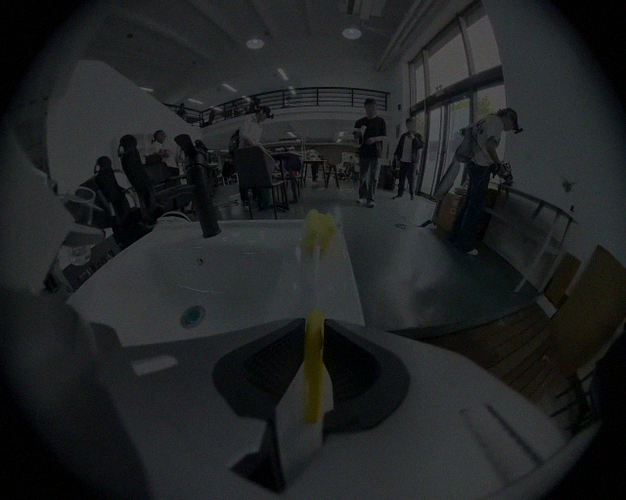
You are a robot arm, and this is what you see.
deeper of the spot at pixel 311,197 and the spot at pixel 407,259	spot at pixel 311,197
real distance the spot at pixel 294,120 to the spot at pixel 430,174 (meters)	4.8
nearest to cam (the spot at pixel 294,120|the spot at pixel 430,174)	spot at pixel 430,174
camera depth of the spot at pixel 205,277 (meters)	0.3
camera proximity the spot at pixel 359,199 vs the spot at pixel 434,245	spot at pixel 434,245
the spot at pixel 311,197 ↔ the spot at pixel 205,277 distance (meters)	2.7
